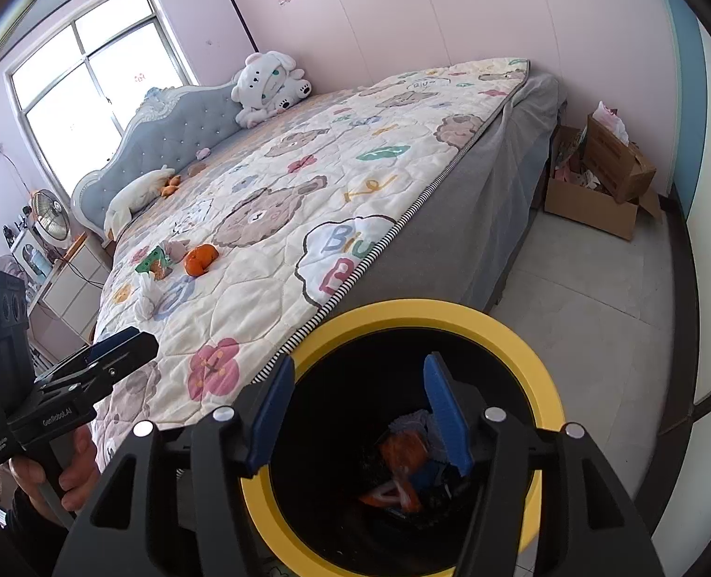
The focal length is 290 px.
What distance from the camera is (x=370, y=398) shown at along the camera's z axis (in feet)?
1.17

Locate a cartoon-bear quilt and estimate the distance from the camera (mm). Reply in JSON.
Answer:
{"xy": [284, 214], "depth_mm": 437}

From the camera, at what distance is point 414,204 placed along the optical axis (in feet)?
1.18

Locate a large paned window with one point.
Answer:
(93, 75)

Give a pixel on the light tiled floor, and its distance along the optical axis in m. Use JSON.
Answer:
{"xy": [592, 318], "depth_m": 0.662}

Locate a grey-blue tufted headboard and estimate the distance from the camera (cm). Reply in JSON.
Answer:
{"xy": [171, 136], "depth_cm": 164.8}

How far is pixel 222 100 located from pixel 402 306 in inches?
96.25

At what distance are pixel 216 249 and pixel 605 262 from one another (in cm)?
119.5

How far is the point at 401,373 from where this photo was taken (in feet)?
1.09

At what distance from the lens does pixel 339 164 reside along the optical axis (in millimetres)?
518

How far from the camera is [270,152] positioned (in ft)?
2.77

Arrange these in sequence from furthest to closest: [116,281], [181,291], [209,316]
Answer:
[116,281], [181,291], [209,316]

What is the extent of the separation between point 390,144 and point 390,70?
1.39 meters

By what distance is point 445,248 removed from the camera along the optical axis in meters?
0.41

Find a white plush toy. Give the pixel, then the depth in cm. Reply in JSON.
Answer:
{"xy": [270, 87], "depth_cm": 175.7}

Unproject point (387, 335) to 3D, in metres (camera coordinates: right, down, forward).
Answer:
(0.033, 0.047, 0.286)

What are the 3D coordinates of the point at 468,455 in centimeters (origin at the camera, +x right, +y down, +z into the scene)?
(3.0, 4.5, 6.3)

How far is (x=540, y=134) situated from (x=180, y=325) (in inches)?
38.73

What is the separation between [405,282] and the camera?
1.192 ft

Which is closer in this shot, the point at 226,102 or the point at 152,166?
the point at 152,166

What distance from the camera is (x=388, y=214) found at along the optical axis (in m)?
0.35

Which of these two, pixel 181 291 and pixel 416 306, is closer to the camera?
pixel 416 306
